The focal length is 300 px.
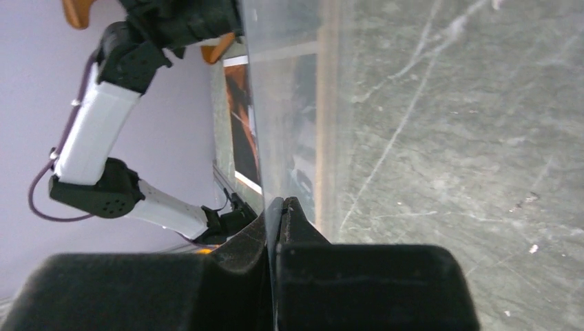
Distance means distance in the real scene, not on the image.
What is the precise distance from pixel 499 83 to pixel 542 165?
68mm

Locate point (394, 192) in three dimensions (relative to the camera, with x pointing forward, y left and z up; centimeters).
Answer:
(33.9, -11.1, -3.2)

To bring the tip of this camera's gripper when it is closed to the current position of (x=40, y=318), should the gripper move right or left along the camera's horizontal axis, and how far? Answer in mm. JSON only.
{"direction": "left", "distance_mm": 19}

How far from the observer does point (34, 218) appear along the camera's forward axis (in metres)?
0.791

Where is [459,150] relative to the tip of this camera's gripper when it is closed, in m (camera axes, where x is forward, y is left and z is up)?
(0.115, -0.150, 0.031)

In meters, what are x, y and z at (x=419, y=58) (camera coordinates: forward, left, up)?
(0.282, -0.116, 0.100)

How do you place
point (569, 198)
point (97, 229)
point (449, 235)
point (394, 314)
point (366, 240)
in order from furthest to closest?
point (97, 229), point (366, 240), point (449, 235), point (569, 198), point (394, 314)

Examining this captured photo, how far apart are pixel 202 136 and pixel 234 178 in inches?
8.11

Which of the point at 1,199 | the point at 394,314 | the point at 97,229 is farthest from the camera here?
the point at 97,229

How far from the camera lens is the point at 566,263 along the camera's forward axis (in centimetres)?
21.2

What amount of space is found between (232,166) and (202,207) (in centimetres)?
15.7

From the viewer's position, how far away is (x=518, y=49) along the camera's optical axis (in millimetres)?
213

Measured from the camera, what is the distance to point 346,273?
3.2cm

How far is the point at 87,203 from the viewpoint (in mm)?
472

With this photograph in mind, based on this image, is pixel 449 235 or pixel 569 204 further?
pixel 449 235

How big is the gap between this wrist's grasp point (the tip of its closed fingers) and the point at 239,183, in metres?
0.686

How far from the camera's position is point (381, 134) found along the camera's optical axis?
0.341 meters

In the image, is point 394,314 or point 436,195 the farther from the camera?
point 436,195

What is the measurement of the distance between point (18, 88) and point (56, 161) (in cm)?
37.6

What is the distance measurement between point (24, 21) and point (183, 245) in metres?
0.737

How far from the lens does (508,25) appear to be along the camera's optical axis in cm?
21.6

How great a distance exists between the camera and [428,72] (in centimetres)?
27.8

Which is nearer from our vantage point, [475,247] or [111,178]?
[475,247]

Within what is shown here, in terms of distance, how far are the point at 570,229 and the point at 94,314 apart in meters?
0.277

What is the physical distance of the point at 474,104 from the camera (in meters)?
0.247

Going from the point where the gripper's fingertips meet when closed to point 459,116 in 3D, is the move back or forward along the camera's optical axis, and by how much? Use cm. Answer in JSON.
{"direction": "forward", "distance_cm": 11.0}

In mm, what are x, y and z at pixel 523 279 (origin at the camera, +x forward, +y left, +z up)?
(237, -182, -93)
